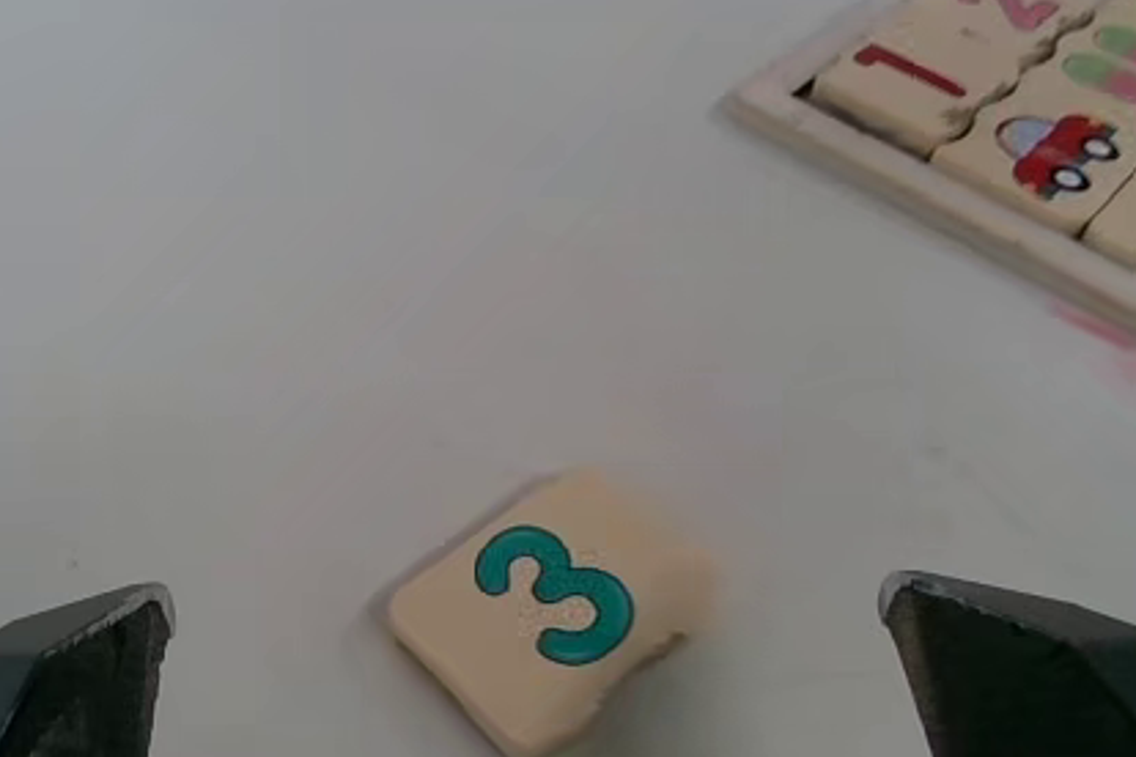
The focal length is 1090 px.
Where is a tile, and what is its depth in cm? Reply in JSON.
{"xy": [547, 607], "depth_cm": 12.9}
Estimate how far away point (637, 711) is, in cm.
12.5
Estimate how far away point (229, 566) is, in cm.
13.4
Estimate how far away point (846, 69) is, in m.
0.197
